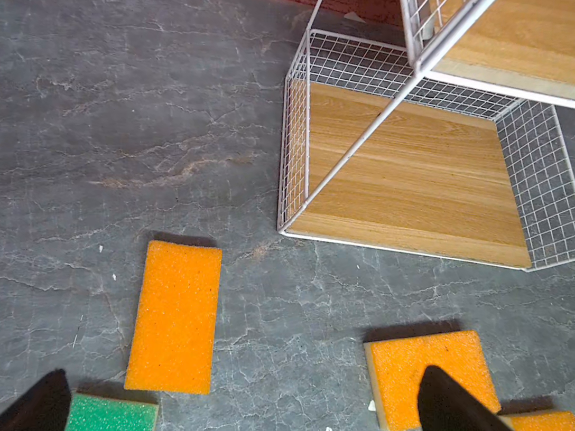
Operator: Which side edge of the frame is the orange sponge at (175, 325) farthest from: left or right?
Robot: right
Operator: If you guide a person facing the camera toward the orange sponge by clock directions, with 12 straight ahead, is it closer to 9 o'clock or 3 o'clock?
Robot: 3 o'clock
